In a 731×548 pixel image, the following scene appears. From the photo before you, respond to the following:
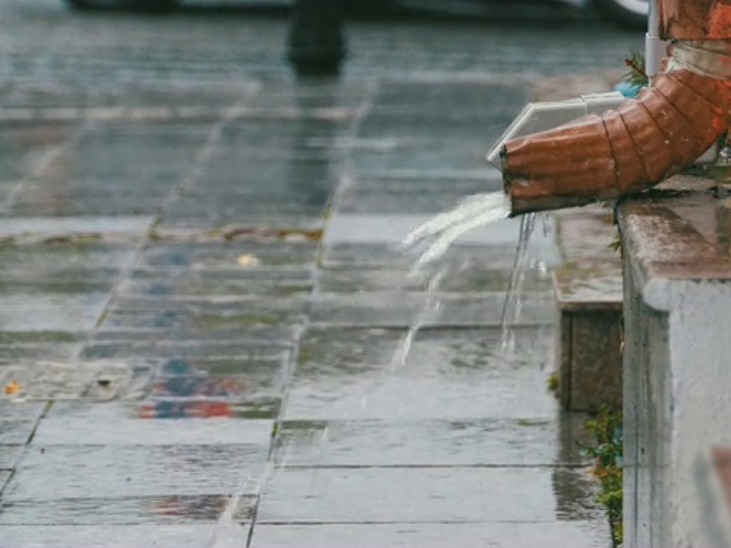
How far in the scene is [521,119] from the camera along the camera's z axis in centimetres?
795

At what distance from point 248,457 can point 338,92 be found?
46.4ft

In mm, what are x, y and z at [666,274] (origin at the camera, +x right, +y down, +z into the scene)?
(580, 1, 6371)

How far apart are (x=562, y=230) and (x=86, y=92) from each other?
12.6 m

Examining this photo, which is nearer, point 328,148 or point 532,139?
point 532,139

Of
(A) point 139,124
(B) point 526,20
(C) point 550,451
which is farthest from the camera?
(B) point 526,20

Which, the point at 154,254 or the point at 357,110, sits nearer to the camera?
the point at 154,254

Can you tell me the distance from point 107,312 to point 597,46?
54.0ft

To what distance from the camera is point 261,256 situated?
15.4 m

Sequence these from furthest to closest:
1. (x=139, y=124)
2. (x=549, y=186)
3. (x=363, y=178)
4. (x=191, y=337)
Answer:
(x=139, y=124), (x=363, y=178), (x=191, y=337), (x=549, y=186)

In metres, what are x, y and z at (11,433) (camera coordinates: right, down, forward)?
(-1.18, 0.53, 11.04)

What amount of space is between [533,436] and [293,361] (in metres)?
1.78

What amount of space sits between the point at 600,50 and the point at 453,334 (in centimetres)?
1637

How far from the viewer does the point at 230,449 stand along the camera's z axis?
10.7 meters

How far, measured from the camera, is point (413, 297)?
14.1m

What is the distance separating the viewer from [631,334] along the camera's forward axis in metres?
7.82

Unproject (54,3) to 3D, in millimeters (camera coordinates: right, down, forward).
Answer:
(-3513, -3050, 37397)

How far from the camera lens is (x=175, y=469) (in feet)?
34.1

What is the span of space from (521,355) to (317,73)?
13.6 metres

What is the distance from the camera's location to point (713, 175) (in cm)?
793

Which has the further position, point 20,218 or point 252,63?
point 252,63

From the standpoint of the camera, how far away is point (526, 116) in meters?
7.95

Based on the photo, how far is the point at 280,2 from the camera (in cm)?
3614
